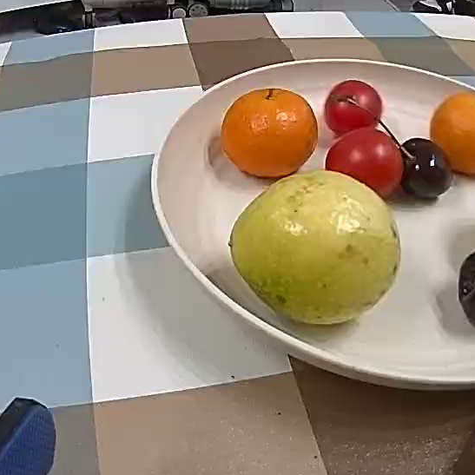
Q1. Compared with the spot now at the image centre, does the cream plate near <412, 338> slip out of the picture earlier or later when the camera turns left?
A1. Earlier

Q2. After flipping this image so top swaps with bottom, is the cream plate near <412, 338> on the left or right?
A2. Right

